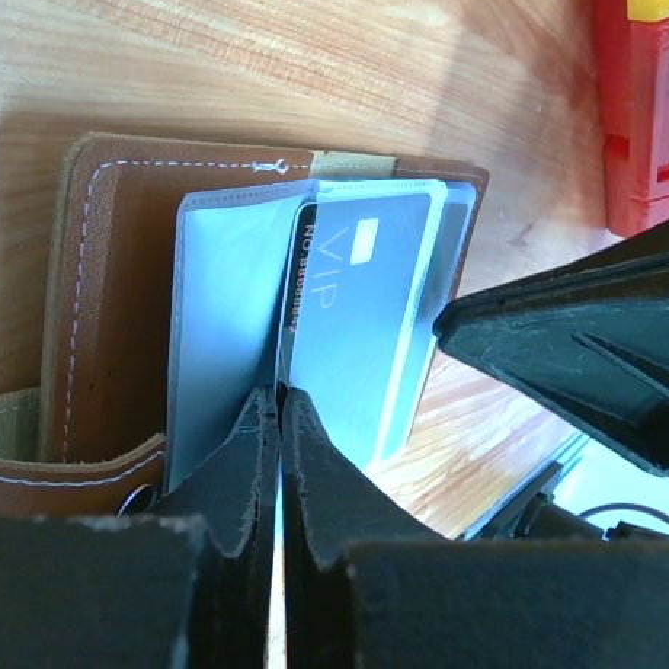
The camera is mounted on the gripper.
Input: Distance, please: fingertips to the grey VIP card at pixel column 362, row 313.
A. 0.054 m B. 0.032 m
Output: B
